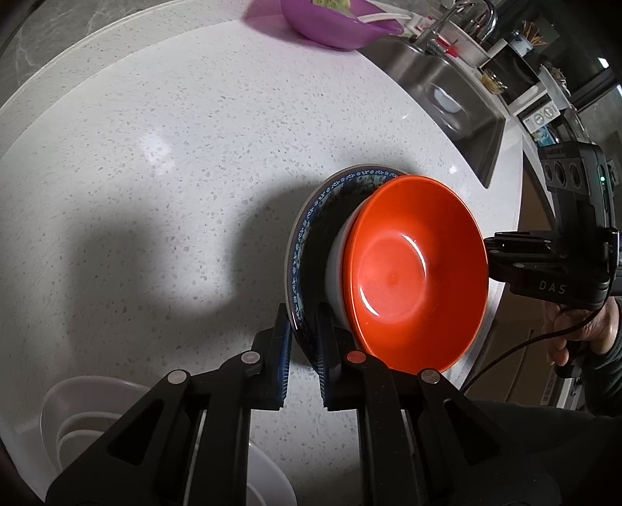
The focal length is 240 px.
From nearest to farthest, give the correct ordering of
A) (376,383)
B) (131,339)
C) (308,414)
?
(376,383) < (131,339) < (308,414)

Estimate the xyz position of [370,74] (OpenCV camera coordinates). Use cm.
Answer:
(9.8, -28.0, 29.0)

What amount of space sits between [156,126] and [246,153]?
94mm

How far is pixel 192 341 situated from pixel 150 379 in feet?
0.156

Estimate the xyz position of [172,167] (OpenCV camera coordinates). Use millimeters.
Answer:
(-110, -68, 162)

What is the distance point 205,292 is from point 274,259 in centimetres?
5.6

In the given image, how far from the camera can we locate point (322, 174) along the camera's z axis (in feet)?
0.673

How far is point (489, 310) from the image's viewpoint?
0.249m

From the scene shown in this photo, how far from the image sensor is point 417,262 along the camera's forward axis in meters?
0.172

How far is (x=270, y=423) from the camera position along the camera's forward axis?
14.4cm

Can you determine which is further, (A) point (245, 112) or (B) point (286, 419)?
(A) point (245, 112)

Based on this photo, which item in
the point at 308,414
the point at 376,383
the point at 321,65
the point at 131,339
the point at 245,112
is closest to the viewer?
the point at 376,383

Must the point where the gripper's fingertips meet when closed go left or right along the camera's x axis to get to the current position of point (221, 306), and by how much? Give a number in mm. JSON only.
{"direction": "left", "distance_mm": 60}

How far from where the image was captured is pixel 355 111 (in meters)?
0.246

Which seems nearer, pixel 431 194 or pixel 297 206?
pixel 431 194

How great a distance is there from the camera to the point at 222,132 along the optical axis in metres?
0.181

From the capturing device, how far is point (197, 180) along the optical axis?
167mm

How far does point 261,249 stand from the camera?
17.4 cm

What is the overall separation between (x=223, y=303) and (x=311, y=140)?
0.166 meters

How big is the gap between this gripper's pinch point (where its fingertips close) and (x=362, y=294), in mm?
46

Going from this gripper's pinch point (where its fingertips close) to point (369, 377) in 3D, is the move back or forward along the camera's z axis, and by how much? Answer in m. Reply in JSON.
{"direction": "back", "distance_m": 0.062}

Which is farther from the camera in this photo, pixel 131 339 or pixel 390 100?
pixel 390 100

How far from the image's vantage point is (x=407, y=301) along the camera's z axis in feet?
0.547

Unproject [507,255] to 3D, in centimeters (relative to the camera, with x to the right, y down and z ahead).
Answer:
(16.9, 0.3, 14.9)

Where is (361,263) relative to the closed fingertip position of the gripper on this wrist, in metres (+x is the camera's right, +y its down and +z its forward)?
(0.036, -0.027, 0.027)

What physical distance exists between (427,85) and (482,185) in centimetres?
71.6

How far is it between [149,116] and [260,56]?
16.4 centimetres
